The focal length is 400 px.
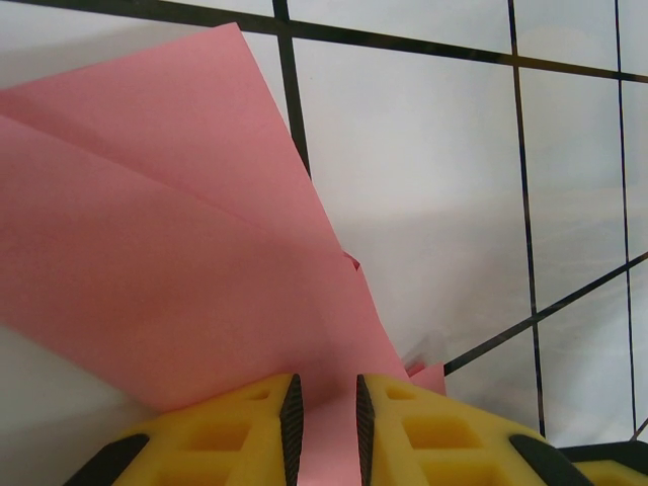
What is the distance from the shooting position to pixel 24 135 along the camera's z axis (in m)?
0.065

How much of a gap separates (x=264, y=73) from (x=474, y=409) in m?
0.081

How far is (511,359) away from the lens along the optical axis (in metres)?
0.151

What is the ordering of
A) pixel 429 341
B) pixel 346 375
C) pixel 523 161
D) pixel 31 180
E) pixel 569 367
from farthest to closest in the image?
1. pixel 569 367
2. pixel 523 161
3. pixel 429 341
4. pixel 346 375
5. pixel 31 180

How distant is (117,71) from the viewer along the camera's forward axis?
2.85 inches

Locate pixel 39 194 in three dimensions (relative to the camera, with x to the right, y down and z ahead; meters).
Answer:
(-0.047, -0.008, 0.066)

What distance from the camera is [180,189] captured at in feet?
0.258

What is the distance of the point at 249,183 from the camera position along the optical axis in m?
0.087

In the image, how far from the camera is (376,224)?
11.0 centimetres

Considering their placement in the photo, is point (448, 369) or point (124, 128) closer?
point (124, 128)

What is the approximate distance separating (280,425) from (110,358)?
0.033 meters

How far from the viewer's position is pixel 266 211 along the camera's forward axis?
90mm

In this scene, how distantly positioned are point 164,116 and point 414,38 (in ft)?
0.258

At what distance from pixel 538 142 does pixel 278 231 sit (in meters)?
0.123

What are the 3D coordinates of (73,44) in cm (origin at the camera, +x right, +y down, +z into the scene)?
(-4.3, -3.5, 6.9)

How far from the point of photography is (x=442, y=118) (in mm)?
125

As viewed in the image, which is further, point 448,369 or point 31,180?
point 448,369

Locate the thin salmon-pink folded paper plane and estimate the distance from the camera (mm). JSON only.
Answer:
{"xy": [182, 253], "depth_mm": 79}
